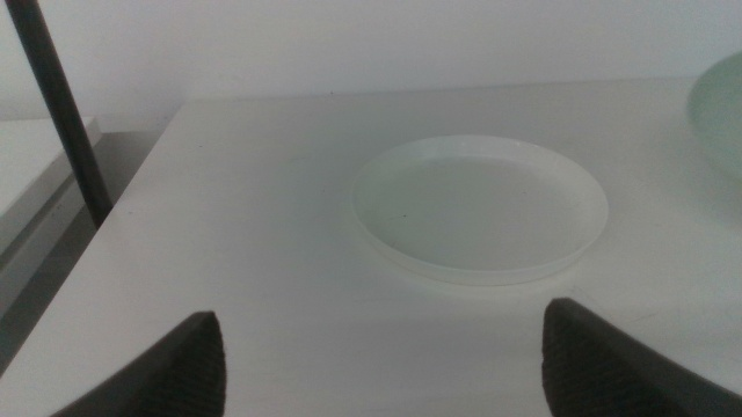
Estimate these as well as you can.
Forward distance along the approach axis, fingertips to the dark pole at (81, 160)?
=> 12.6 inches
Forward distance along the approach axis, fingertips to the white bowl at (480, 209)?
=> 10.9 inches
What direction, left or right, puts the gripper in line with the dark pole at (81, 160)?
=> left
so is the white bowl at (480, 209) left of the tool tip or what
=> no
